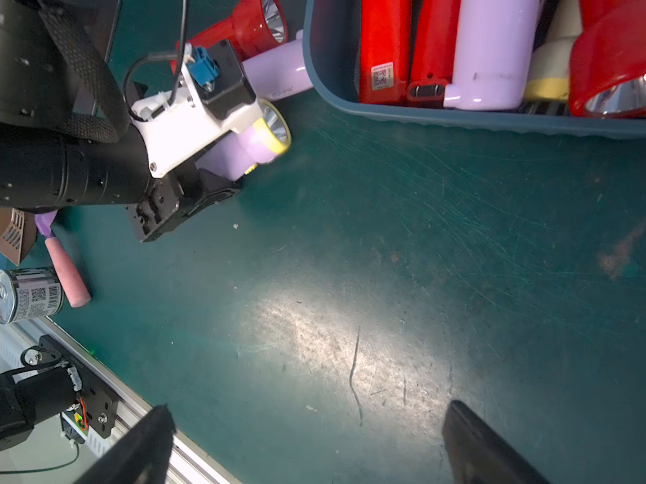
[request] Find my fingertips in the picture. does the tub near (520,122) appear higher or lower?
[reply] higher
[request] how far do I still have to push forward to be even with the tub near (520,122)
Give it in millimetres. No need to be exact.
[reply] 108
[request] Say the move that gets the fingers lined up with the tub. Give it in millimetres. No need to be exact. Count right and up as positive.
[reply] (+115, +78)
